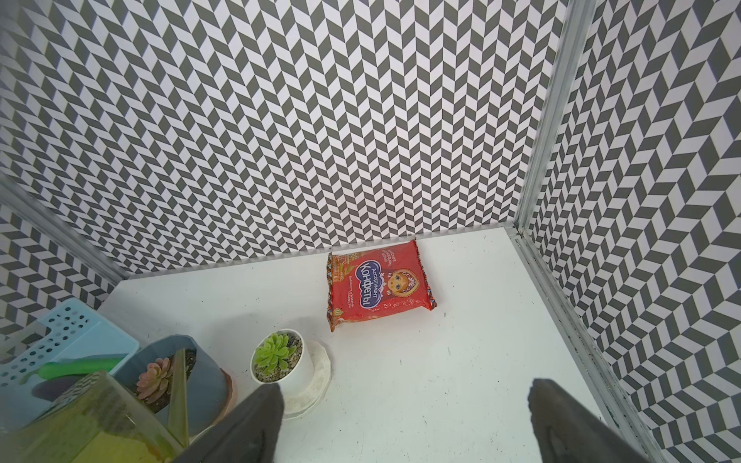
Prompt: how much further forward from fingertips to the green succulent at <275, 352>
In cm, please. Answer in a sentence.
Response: Projected onto the approach axis, the distance from the fingertips to the green succulent at <275, 352> comes to 25.2 centimetres.

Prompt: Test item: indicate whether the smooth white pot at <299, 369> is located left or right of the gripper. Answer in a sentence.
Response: The smooth white pot at <299, 369> lies to the gripper's left.

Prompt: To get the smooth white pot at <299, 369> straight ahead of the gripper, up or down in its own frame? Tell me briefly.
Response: It's down in the gripper's frame.

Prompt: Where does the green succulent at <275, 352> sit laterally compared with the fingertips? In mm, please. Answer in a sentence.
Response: Relative to the jaws, the side-to-side position of the green succulent at <275, 352> is 189 millimetres left.

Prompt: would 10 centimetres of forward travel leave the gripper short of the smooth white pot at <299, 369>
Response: Yes.

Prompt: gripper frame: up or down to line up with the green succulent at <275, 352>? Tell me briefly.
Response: The gripper should go down.

